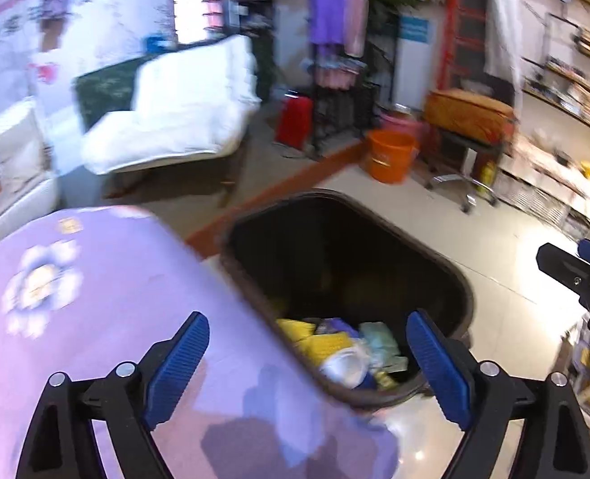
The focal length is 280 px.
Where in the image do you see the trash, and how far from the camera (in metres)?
(343, 349), 0.423 metres

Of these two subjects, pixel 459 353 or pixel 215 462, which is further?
pixel 215 462

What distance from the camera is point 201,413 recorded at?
0.143m

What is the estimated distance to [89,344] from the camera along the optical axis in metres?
0.178

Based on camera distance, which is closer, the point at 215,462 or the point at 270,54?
the point at 215,462

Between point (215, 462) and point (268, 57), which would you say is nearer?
point (215, 462)

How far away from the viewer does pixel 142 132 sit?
1.038m

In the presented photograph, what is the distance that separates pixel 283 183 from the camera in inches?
52.93

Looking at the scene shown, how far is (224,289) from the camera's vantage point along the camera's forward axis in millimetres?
242

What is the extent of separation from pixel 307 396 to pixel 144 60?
7.518ft

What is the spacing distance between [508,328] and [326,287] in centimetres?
86.5

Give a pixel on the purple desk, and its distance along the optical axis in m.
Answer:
[82, 318], 0.197 m

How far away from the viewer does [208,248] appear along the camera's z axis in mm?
1106

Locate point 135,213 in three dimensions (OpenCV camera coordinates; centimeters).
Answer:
(-21.5, -3.4, 32.7)

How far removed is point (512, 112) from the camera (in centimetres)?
99.9

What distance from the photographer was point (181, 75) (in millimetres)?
1411

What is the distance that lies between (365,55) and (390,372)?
1980mm

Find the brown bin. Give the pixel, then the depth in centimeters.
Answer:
(442, 258), 29.7 centimeters

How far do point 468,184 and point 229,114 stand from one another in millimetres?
1406

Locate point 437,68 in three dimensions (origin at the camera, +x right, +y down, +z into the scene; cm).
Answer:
(94.8, -115.9, 142.1)
